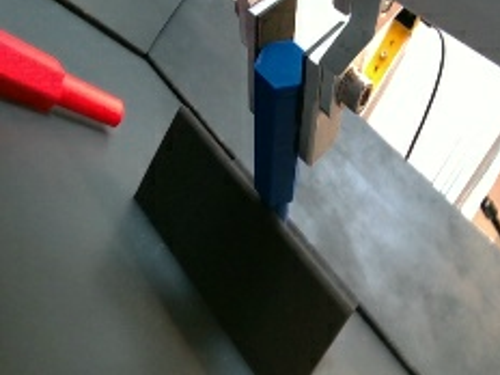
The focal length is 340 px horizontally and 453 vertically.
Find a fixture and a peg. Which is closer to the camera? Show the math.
Fixture: pixel (227, 266), depth ≈ 16.6 cm
Peg: pixel (276, 115), depth ≈ 12.6 cm
Comparison: 12.6 < 16.6
Answer: peg
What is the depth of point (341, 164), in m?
0.456
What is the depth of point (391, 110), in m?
0.561
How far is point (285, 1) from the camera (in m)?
0.132
